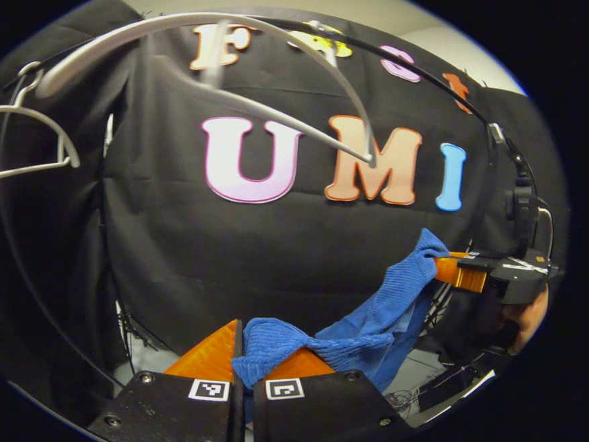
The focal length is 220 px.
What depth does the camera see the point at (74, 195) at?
approx. 0.358 m
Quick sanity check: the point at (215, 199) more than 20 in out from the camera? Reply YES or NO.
YES
